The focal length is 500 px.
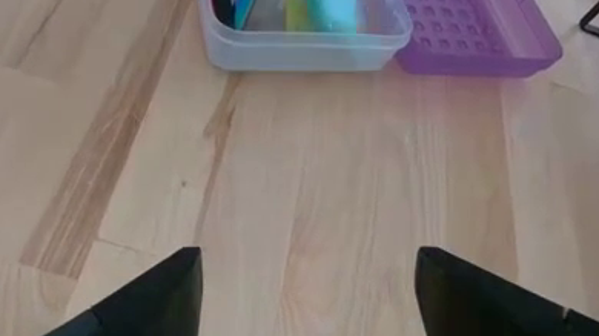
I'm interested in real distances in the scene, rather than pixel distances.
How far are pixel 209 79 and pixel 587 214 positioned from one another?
10.38 inches

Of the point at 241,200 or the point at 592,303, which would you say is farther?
the point at 592,303

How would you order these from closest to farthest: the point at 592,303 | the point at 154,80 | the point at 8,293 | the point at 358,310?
1. the point at 8,293
2. the point at 358,310
3. the point at 154,80
4. the point at 592,303

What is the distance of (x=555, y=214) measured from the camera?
1.092ft

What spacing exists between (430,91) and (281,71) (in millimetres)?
109

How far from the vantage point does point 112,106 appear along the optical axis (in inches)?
10.28

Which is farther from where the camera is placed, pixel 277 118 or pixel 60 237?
pixel 277 118

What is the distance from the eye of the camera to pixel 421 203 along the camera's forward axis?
300 mm

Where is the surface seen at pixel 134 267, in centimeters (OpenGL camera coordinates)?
(-7.6, -4.6, -22.2)

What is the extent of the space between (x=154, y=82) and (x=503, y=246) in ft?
0.74

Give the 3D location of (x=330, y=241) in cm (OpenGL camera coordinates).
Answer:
(1.6, -3.9, -26.5)

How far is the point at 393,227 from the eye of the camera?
0.930 feet

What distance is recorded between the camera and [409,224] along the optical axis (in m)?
0.29

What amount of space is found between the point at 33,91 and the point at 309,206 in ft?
0.52

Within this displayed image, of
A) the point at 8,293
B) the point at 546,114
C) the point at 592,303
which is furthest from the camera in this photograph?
the point at 546,114

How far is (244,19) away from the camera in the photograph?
31.5cm

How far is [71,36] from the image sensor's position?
27.6 centimetres

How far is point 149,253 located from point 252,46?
0.13 metres

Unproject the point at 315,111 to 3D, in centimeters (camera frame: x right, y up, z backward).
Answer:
(0.9, 3.5, -30.8)

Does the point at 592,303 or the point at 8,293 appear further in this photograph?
the point at 592,303

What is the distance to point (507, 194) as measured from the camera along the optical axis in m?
0.33

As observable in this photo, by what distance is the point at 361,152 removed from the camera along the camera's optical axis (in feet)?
1.00
